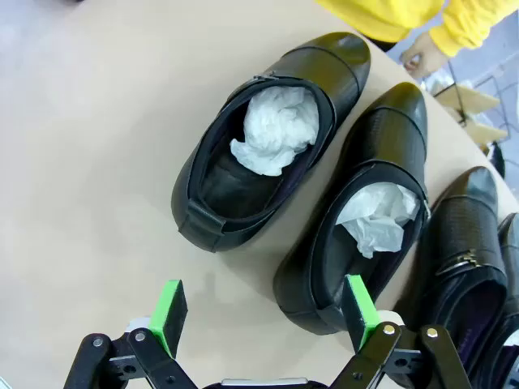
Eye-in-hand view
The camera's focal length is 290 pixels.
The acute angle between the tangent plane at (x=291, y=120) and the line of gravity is 86 degrees.
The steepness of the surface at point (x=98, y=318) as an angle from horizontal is 0 degrees.
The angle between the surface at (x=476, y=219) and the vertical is 53 degrees.
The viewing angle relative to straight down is 13 degrees.
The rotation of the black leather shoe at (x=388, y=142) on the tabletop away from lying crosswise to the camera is 57 degrees.
